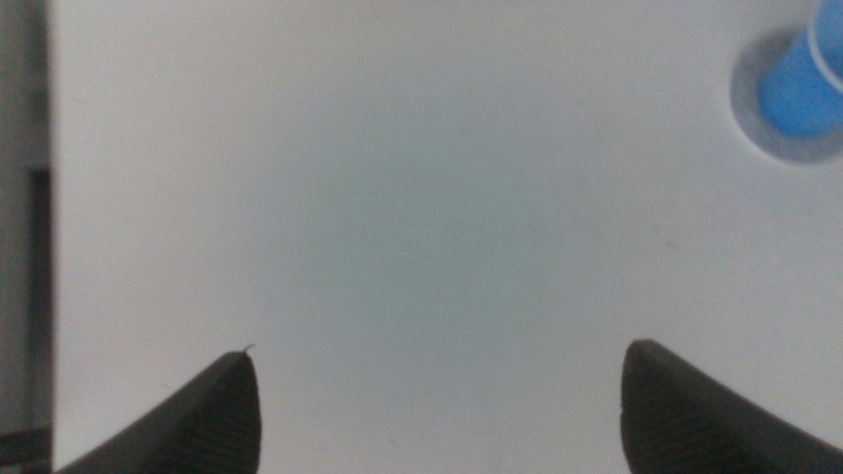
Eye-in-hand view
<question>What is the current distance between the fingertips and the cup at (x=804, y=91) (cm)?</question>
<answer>33</answer>
